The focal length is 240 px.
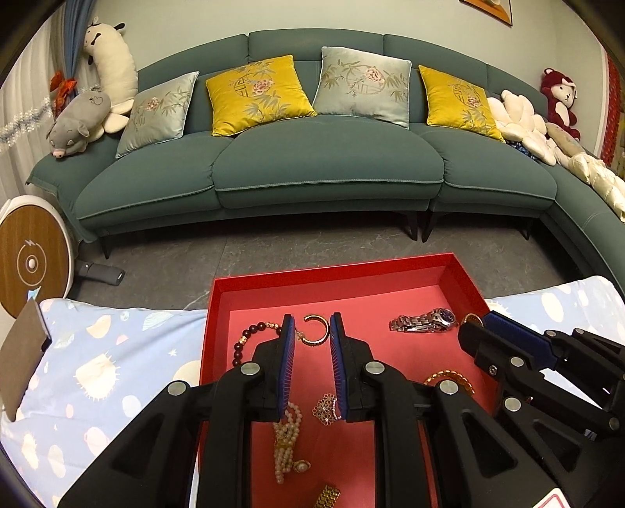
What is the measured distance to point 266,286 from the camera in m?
0.218

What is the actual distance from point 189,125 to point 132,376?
112.2cm

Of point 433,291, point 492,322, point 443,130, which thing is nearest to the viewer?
point 492,322

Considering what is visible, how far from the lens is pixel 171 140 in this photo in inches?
31.34

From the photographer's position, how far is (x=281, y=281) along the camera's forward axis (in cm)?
21.7

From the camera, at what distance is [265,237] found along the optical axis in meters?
0.949

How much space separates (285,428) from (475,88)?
1.475 metres

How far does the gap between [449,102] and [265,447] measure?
1.262 m

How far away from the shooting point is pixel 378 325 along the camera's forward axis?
0.223 meters

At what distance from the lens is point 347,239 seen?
3.040 feet

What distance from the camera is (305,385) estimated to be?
0.184 meters

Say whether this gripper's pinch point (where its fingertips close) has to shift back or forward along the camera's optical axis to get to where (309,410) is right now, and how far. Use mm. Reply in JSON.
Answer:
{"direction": "forward", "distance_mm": 37}

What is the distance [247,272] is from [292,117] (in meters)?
0.627

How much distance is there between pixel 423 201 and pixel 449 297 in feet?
2.014

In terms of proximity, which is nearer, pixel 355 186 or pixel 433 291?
pixel 433 291

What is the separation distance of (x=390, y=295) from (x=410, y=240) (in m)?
0.743

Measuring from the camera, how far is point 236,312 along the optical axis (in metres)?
0.233

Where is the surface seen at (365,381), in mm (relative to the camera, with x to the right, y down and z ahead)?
(18, 41, 75)

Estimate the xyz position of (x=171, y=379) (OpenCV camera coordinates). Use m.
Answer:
(-0.134, 0.110, 0.180)

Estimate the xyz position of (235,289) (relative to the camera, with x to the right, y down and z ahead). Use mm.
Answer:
(-72, 25, 215)

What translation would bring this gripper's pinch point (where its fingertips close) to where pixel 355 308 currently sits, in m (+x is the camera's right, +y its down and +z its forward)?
(0.041, 0.012, 0.107)

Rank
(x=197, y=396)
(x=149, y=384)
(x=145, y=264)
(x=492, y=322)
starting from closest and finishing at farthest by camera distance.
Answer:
(x=197, y=396) → (x=492, y=322) → (x=149, y=384) → (x=145, y=264)

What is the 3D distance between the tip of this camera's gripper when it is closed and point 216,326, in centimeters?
10.3

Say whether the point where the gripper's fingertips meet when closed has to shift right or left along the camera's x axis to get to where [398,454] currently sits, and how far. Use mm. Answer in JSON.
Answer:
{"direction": "right", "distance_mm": 21}

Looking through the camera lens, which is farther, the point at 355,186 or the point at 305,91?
the point at 305,91

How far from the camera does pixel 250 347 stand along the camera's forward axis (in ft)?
0.680
